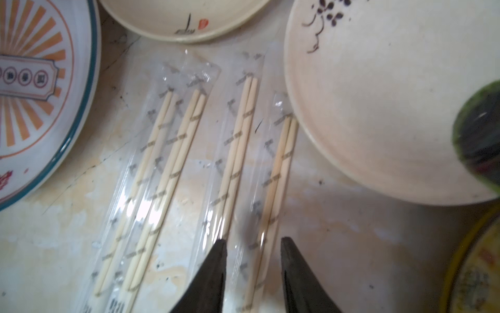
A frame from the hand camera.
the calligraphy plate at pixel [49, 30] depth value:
13.2 centimeters
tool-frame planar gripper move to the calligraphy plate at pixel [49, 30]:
15.5 centimeters to the left and 10.6 centimeters up
